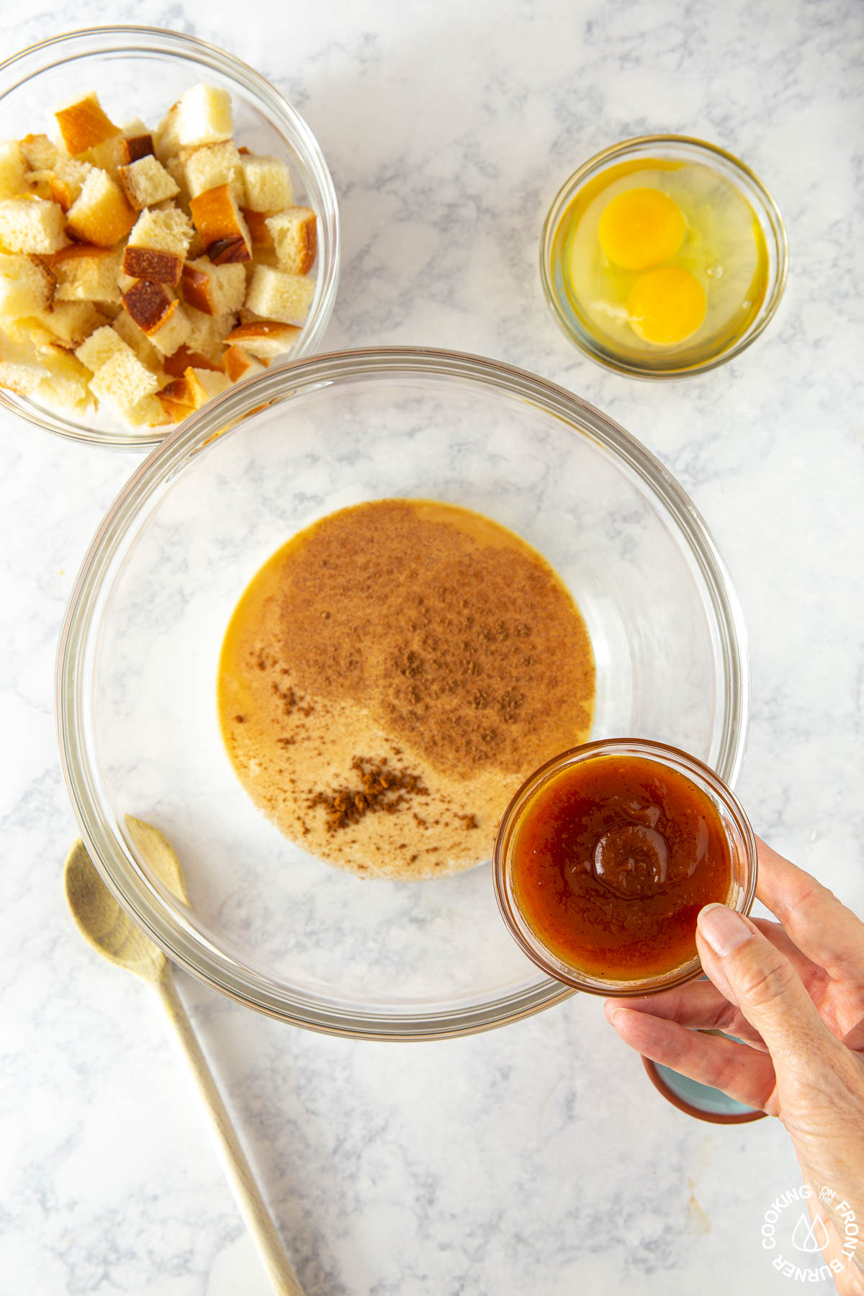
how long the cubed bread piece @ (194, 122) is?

3.4 cm

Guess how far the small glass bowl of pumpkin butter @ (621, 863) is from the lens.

33.5 cm

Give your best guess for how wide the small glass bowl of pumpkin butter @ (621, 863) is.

8.8 cm

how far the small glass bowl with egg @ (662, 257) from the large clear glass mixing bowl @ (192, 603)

24.0 cm

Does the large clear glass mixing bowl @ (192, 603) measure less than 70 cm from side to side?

Yep

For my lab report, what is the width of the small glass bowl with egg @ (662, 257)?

10.1 cm

